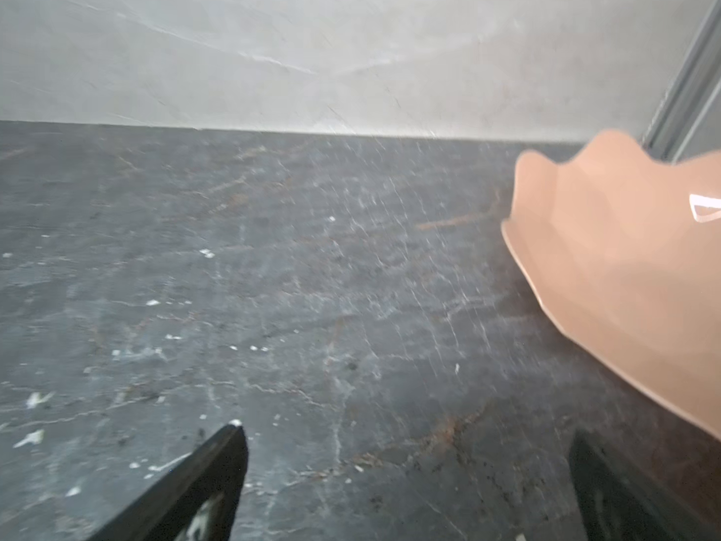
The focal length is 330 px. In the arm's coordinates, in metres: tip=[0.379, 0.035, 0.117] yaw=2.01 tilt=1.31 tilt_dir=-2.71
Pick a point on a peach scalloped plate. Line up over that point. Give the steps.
Peach scalloped plate: pixel (699, 313)
Spot straight below the gripper: (399, 527)
Error right in the image ≈ 0.218 m
Error up in the image ≈ 0.113 m
Image right, in the arm's axes = (cos(yaw), sin(yaw)) = (cos(2.01), sin(2.01)) = (-0.425, 0.905)
Image up, in the arm's axes = (-sin(yaw), cos(yaw)) = (-0.905, -0.425)
Move = error right * image right + error up * image up = 0.218 * (-0.425, 0.905) + 0.113 * (-0.905, -0.425) = (-0.195, 0.149) m
Goal = tip + move = (0.379, 0.035) + (-0.195, 0.149) = (0.184, 0.184) m
Length of the move = sqrt((-0.195)^2 + 0.149^2) = 0.245 m
Lined up before the move (within 0.02 m)? 0.245 >= 0.02, so no
